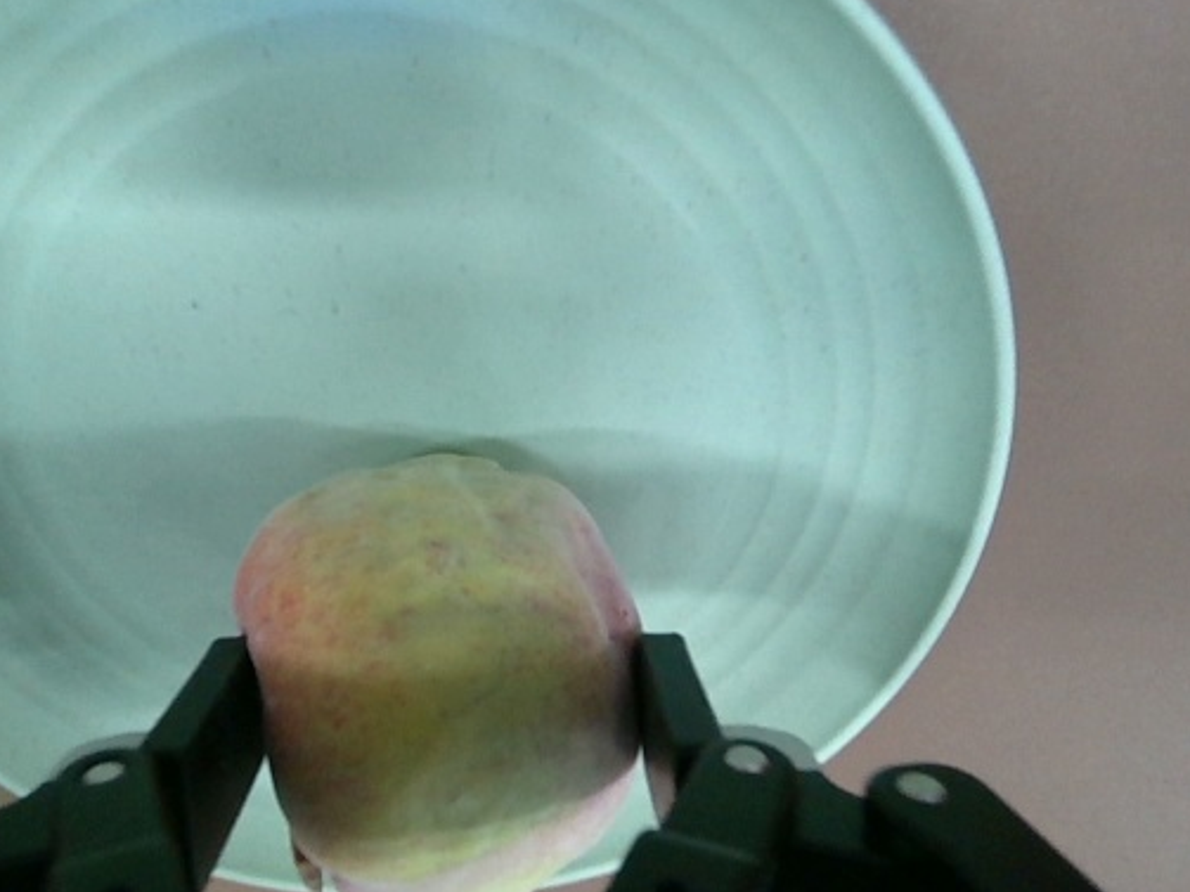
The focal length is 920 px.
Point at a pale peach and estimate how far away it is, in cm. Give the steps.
Location: (438, 677)
Edge pixels: (267, 730), (630, 651)
Apparent size = √((630 − 267)² + (730 − 651)²) = 371 px
True size ≈ 5.6 cm
Depth = focal length × true size / apparent size = 920 × 5.6 / 371 = 13.9 cm
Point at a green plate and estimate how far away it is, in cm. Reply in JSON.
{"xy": [337, 195], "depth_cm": 15.6}
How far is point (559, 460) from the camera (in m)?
0.178
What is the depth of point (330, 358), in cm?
16.9
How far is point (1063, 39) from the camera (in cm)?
14.9
